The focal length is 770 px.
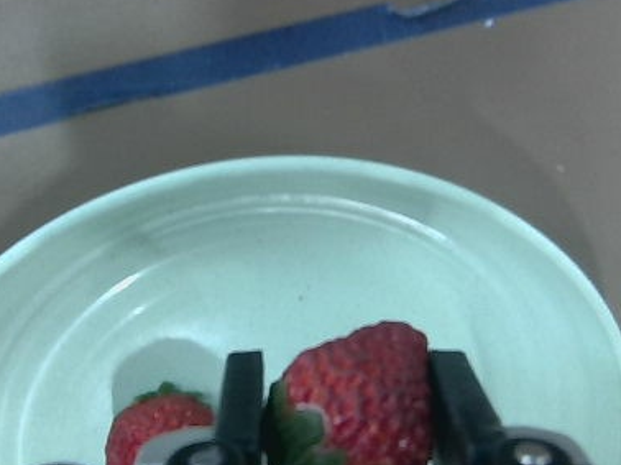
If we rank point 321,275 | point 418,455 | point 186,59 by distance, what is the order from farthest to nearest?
point 321,275
point 186,59
point 418,455

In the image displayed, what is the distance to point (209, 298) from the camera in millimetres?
192

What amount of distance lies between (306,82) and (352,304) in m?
0.059

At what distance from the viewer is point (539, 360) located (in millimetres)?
210

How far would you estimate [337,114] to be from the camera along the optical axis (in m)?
0.185

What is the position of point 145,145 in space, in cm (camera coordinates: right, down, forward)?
(-3.9, -2.1, 18.0)

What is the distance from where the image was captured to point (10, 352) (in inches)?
7.17

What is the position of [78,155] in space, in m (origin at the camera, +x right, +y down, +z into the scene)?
(-0.054, -0.018, 0.178)

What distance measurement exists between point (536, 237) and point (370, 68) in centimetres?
5.6

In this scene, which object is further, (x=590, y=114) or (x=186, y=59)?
(x=590, y=114)

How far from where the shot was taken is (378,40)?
0.179 metres

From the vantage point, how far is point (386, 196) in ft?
0.582

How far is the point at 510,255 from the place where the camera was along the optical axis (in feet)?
0.615

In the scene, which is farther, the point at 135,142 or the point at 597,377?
the point at 597,377

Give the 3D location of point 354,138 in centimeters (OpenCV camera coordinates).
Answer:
(1.1, -2.3, 18.9)

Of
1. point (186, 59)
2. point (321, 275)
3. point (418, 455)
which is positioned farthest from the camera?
point (321, 275)

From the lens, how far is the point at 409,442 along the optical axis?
0.470 feet

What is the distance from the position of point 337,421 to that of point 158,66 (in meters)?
0.088

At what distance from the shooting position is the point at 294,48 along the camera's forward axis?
177 millimetres

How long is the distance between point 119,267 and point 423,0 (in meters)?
0.094

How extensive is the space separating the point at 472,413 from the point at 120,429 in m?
0.097

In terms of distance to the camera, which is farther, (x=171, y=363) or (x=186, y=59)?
(x=171, y=363)

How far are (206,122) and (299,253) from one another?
39 mm
